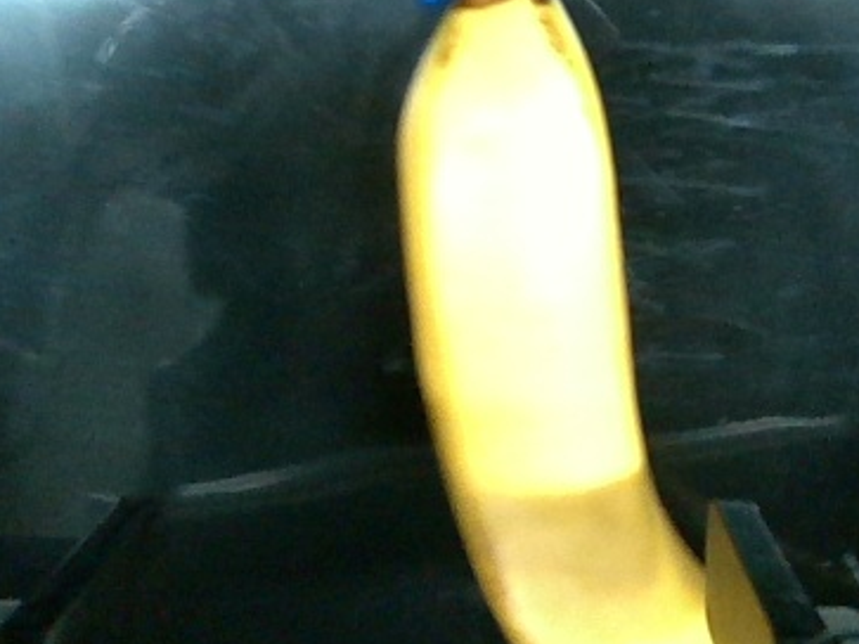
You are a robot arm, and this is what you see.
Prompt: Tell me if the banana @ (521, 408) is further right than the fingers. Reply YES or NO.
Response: YES

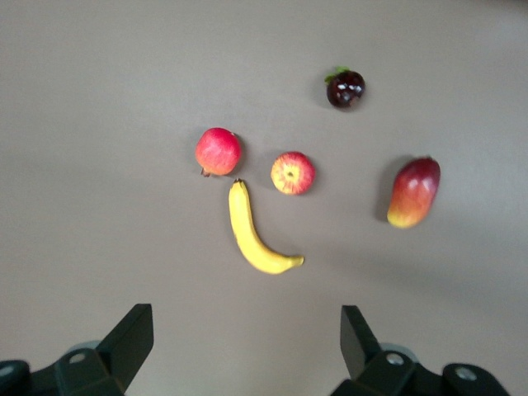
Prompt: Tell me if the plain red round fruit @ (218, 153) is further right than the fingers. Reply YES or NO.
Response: NO

